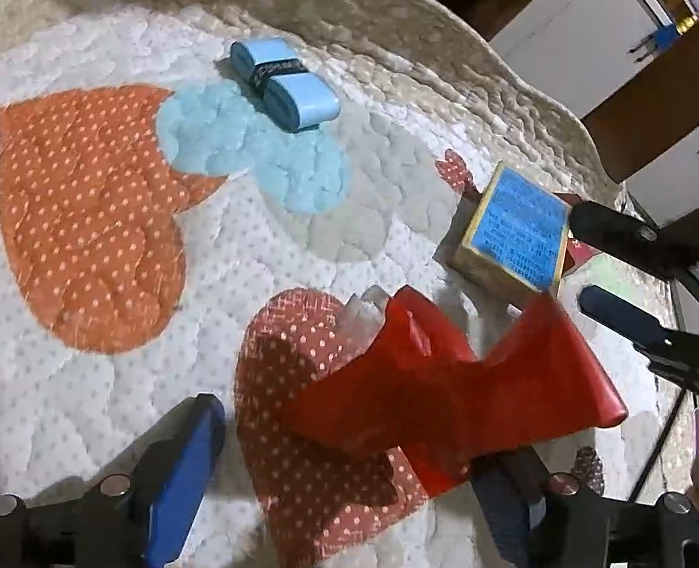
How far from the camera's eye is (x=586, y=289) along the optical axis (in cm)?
21.8

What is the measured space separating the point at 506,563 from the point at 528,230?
165 mm

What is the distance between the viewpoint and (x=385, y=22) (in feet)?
0.708

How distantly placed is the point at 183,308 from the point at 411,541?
117mm

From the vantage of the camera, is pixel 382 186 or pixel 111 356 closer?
pixel 111 356

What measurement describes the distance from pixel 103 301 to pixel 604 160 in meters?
0.399

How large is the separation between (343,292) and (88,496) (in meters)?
0.115

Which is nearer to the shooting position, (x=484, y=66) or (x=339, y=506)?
(x=339, y=506)

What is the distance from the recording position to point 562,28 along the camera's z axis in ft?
3.835

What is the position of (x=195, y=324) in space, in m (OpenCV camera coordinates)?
(-0.050, 0.013, 0.127)

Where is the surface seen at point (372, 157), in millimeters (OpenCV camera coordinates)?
(12, -64, 202)

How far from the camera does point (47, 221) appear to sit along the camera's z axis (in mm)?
113

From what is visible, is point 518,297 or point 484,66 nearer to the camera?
point 518,297

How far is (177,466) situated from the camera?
0.079 m

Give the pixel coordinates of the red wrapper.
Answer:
(451, 396)

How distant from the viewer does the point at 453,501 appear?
5.78 inches

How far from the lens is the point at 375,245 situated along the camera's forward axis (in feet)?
0.581

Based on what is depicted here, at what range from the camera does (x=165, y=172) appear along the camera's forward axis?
0.467 feet
